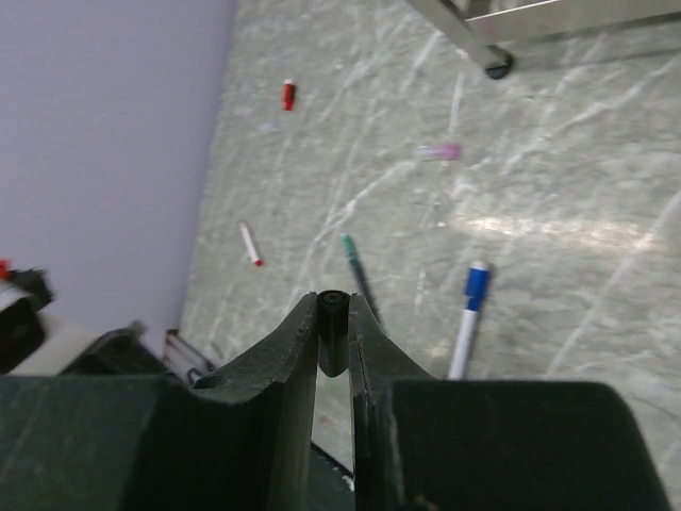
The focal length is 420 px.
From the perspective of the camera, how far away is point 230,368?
0.272ft

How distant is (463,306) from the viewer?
0.34m

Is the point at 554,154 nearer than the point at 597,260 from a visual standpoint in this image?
No

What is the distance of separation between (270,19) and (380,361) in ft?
2.25

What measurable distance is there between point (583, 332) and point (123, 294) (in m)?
0.69

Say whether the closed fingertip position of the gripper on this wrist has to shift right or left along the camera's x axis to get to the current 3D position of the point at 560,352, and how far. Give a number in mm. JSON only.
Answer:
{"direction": "right", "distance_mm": 151}

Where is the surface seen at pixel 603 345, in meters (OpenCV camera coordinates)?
(0.165, 0.059, 0.268)

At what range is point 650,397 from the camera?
0.811 ft

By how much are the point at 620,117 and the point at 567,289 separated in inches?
4.71

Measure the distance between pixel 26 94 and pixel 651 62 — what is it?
0.74m

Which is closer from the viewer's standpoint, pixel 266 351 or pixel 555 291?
pixel 266 351

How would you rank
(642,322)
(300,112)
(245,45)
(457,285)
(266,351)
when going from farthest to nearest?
(245,45) > (300,112) > (457,285) > (642,322) > (266,351)

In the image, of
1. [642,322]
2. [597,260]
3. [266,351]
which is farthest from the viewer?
[597,260]

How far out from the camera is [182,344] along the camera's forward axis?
28.78 inches

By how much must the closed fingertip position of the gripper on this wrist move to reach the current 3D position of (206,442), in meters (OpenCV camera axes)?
(-0.008, -0.001, -0.111)

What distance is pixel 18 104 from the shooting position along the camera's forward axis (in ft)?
1.92

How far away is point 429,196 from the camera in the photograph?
1.255 ft

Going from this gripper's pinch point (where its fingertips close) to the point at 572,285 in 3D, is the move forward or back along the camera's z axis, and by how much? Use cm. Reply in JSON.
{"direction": "forward", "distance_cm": 13.6}

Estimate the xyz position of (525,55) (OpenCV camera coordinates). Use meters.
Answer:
(0.141, -0.157, 0.330)

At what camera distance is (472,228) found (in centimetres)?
34.7

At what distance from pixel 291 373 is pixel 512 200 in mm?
289

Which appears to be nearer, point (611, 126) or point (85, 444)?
point (85, 444)

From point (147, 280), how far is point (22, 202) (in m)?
0.21

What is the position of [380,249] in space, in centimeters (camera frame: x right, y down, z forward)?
(3.2, -0.4, 41.9)

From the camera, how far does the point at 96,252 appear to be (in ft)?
2.21

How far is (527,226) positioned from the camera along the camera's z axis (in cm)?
31.4

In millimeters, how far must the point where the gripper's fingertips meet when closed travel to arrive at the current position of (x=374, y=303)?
271
